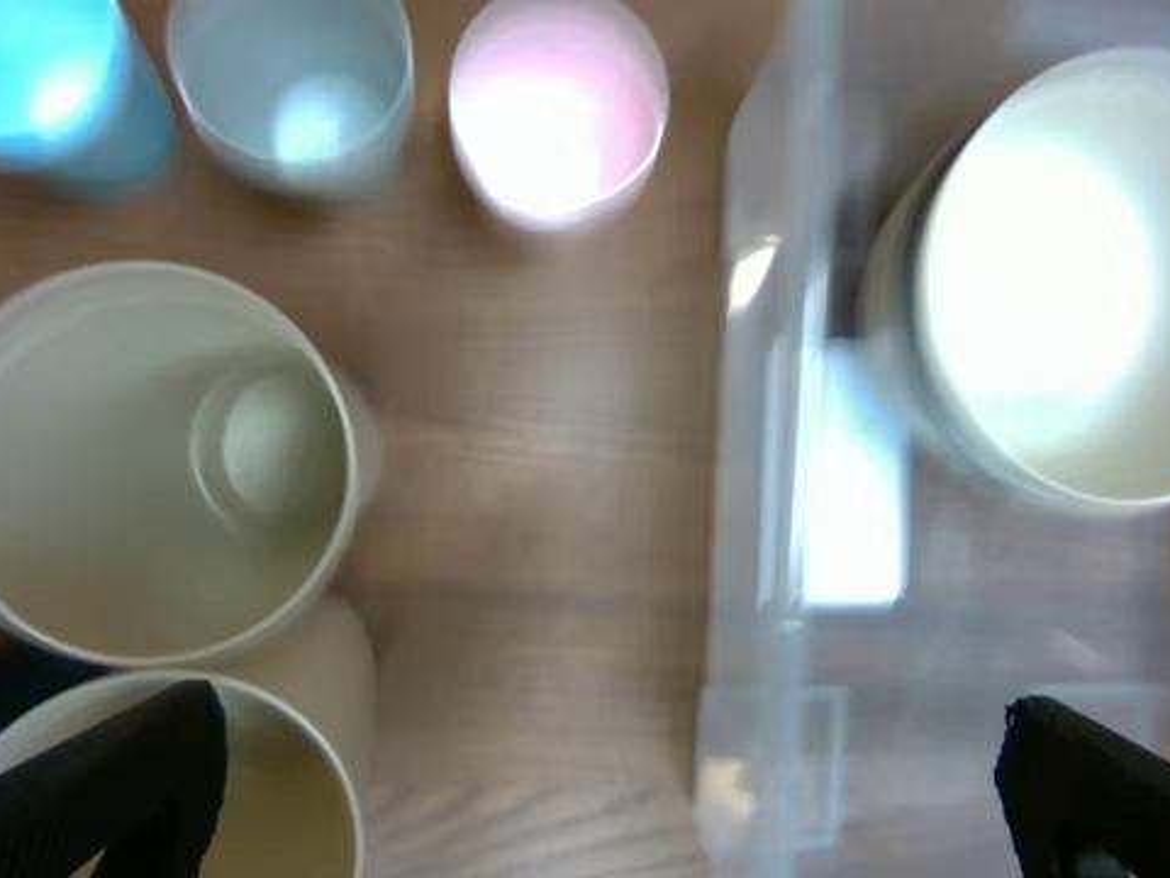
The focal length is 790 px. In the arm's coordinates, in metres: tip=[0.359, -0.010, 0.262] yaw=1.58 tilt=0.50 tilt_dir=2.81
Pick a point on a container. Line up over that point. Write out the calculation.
Container: at (920, 598)
Where the gripper would land: (507, 524)
Offset right in the image ≈ 0.202 m
Offset up in the image ≈ -0.038 m
Image right, in the arm's axes = (cos(yaw), sin(yaw)) = (cos(1.58), sin(1.58)) = (-0.009, 1.000)
Image up, in the arm's axes = (-sin(yaw), cos(yaw)) = (-1.000, -0.009)
Move = offset right × image right + offset up × image up = 0.202 × (-0.009, 1.000) + (-0.038) × (-1.000, -0.009) = (0.036, 0.202) m
Target = tip + move = (0.359, -0.010) + (0.036, 0.202) = (0.395, 0.192) m
Distance to move = √(0.036² + 0.202²) = 0.205 m
Lined up already (within 0.02 m)? 0.205 ≥ 0.02, so no
